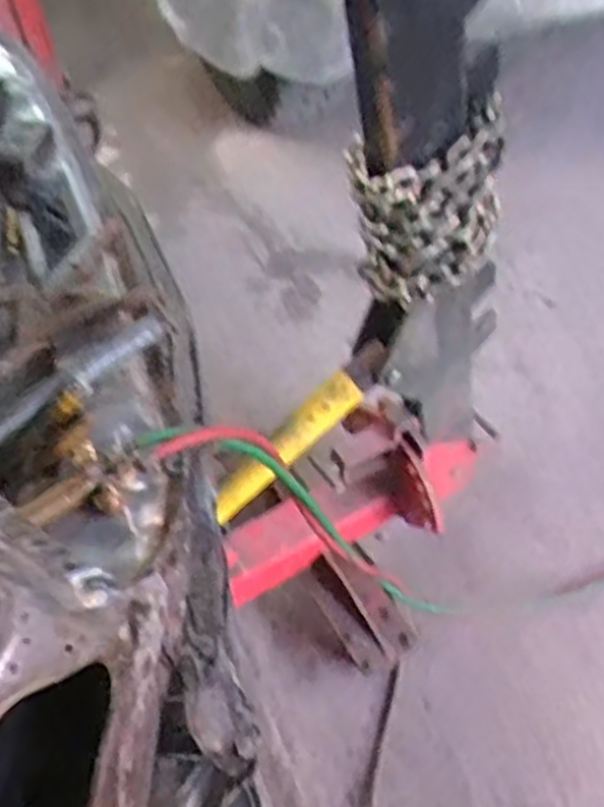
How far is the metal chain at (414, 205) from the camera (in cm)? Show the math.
Opposite edges: (498, 92), (375, 298)
True span ~ 32.5 cm
Span in pixels = sqrt((498 - 375)**2 + (298 - 92)**2) = 240 px
Focal length ~ 820 px
Depth = focal length * true span / span in pixels = 820 * 32.5 / 240 = 111.0 cm
